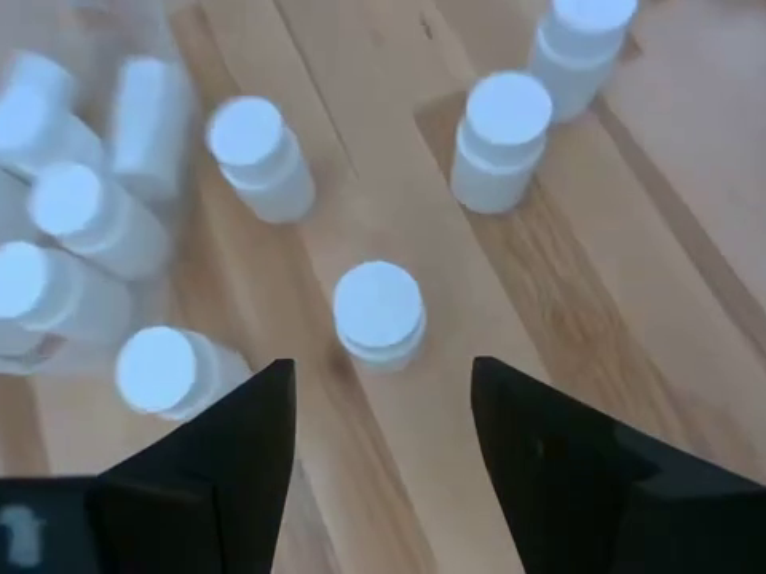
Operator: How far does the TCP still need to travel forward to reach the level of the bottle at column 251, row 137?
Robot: about 145 mm
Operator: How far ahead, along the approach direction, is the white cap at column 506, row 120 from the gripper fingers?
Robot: about 132 mm
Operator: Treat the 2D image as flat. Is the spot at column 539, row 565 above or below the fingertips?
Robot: below
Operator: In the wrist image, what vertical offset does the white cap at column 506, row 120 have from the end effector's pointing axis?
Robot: 50 mm up
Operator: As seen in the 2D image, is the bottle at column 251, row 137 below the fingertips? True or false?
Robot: false
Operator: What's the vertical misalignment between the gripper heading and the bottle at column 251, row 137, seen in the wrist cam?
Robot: 41 mm up
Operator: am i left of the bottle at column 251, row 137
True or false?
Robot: false
